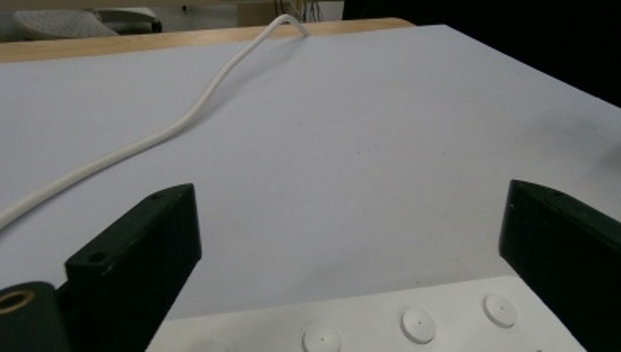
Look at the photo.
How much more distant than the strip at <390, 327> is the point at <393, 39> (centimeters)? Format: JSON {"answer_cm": 36.8}
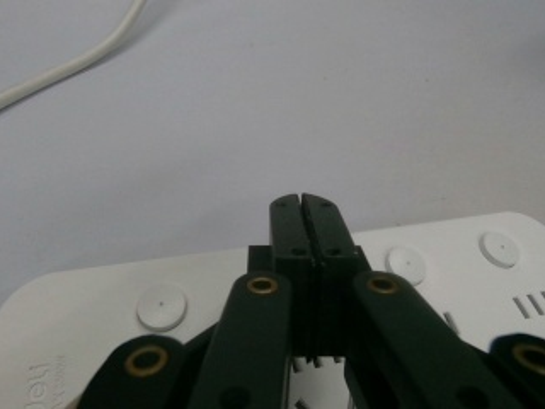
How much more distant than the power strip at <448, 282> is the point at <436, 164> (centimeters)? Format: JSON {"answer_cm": 8.4}
